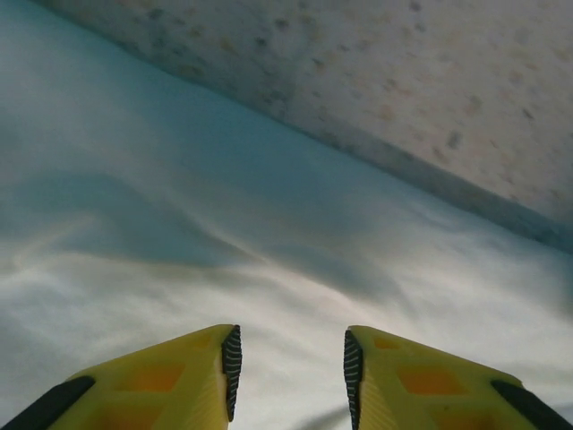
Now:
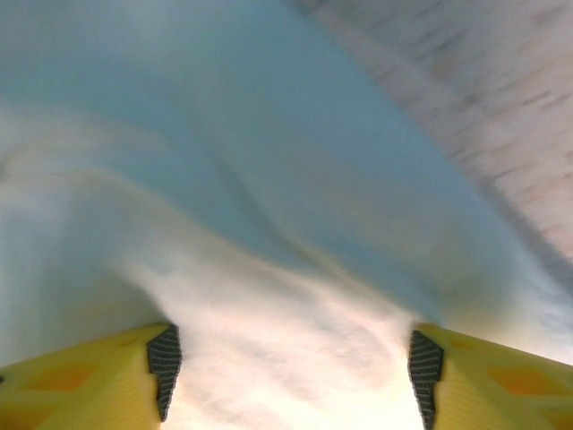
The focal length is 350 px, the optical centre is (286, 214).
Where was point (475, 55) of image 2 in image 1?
out of view
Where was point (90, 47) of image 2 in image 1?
out of view
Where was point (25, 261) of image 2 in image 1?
out of view
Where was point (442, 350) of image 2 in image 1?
on the gripper
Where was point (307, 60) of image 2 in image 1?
out of view
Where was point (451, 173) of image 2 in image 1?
out of view
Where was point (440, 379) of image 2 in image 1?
on the gripper
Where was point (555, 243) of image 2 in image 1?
out of view
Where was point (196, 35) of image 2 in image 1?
out of view
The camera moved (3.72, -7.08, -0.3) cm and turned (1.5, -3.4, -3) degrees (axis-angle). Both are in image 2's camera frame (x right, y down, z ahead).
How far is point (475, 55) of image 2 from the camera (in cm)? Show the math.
Same point in image 1: out of view, so can't triangulate
Depth by eye ≈ 7.5 cm
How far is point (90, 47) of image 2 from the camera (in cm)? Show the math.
Same point in image 1: out of view, so can't triangulate
Depth by eye ≈ 6.7 cm
